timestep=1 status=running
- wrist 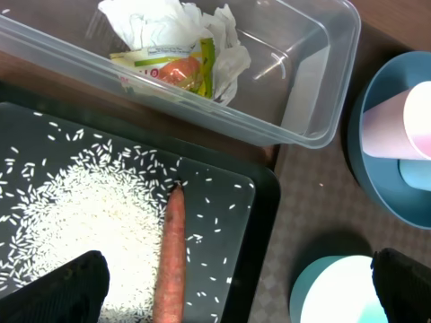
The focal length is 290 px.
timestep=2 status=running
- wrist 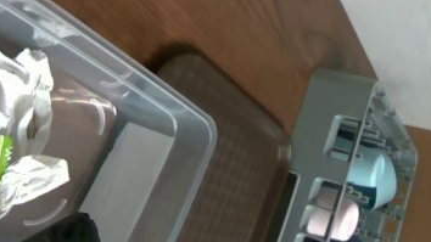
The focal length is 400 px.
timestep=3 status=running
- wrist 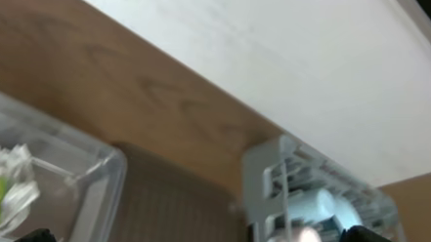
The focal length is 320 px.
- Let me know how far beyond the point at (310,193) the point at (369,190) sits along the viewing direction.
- 201 millimetres
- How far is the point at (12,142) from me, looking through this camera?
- 370 millimetres
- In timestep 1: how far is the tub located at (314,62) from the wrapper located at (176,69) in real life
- 140 millimetres
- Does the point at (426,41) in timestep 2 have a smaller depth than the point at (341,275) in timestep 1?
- nope
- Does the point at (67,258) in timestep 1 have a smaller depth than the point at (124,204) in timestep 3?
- yep
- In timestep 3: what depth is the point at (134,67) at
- 587 millimetres
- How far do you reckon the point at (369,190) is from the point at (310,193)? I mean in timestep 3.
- 293 millimetres
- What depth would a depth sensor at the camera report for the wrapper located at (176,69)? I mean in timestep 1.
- 241 millimetres
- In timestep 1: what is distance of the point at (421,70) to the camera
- 335 millimetres
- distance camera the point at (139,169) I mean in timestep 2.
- 313 millimetres
